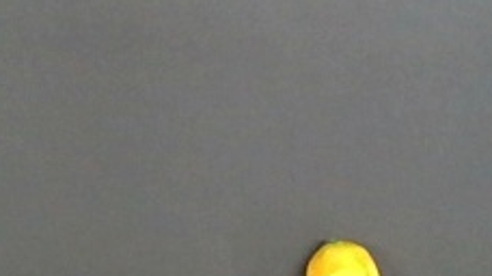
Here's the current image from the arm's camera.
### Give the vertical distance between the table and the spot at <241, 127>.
0.0 centimeters

